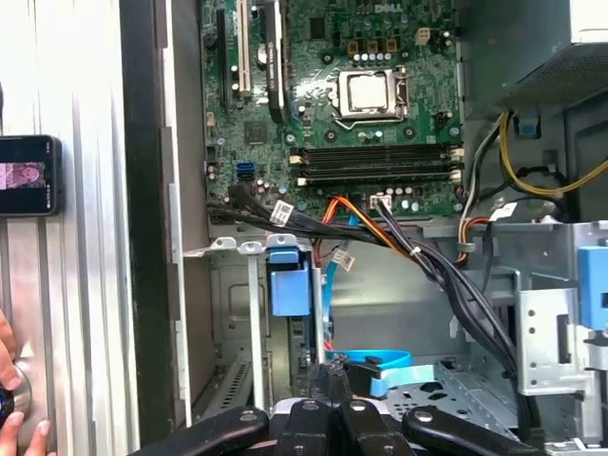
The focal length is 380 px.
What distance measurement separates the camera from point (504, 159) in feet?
1.09

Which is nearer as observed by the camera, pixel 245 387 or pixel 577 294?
pixel 577 294

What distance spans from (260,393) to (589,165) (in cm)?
34.9

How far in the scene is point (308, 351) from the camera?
22.6cm

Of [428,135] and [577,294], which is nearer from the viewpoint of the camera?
[577,294]

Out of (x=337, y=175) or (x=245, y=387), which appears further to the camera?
(x=337, y=175)

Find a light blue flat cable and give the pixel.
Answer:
(407,375)

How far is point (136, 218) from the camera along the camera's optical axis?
0.661 ft

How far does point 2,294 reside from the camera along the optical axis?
0.38 meters

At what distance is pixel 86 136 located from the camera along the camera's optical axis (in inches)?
14.80

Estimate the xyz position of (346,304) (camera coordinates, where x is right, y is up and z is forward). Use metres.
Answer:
(0.042, -0.072, 0.378)

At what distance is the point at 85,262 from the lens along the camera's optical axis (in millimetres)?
378

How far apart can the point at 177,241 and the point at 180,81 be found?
161mm

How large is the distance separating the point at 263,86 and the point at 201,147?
8.3cm

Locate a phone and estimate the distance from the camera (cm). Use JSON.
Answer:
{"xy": [28, 175], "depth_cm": 36.4}

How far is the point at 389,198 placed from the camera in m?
0.34

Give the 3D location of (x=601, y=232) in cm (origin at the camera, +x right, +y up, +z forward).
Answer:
(17.0, 0.0, 21.2)

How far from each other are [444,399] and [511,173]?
20.2 centimetres

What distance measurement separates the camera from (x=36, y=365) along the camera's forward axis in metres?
0.38
